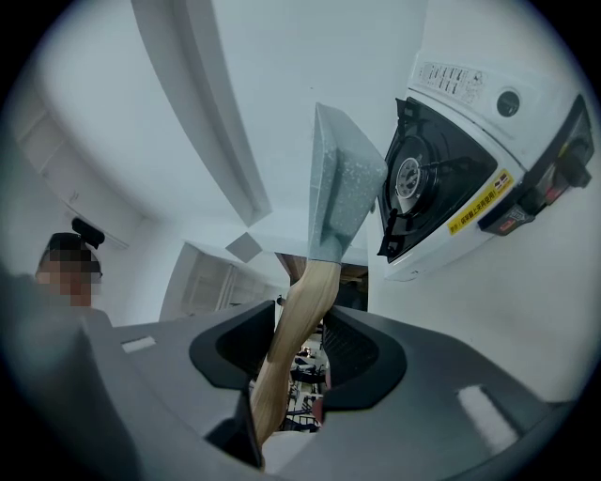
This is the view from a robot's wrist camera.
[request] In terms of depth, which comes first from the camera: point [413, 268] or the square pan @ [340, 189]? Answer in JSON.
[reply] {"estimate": "square pan @ [340, 189]"}
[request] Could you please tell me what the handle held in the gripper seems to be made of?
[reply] Light-coloured wood
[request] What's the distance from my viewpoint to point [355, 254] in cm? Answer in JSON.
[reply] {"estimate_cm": 100.0}
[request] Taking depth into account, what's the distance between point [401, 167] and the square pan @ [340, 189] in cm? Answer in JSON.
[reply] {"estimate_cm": 21.4}
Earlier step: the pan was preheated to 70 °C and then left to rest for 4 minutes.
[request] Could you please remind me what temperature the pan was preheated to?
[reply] 70 °C
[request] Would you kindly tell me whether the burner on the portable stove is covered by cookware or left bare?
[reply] The burner is bare, with no cookware resting on it.
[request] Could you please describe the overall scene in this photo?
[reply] A grey gripper with black jaws holds a speckled, grey-green piece of cookware by its handle in a bright, white room. A portable gas stove with a black top and a yellow label is on the right. On the left there is a person whose face is blurred out, with pale cabinets nearby.
